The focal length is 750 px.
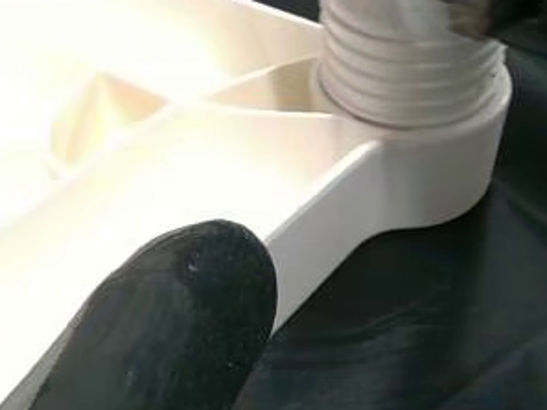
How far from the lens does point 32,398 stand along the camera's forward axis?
0.065 metres

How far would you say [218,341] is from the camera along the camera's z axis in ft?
0.262

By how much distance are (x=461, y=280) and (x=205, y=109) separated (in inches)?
3.05

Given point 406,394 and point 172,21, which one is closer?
point 406,394

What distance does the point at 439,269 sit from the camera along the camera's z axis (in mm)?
192

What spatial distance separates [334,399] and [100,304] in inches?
4.01

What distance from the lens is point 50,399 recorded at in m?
0.064

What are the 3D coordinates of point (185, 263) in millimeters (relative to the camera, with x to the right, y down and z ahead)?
(-9, 6, 83)

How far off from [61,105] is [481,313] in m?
0.127

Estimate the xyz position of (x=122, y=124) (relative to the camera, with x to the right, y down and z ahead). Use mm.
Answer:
(-39, -22, 206)

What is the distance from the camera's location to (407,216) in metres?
0.188

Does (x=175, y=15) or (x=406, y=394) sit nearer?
(x=406, y=394)

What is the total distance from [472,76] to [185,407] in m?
0.117

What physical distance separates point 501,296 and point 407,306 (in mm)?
24

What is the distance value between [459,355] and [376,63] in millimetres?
71

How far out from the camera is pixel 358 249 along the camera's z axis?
0.197 m

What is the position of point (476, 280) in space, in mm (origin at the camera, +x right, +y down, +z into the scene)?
(53, 20, 188)

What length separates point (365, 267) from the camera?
0.632 ft

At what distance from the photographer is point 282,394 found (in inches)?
6.62

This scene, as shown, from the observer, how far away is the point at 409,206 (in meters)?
0.186
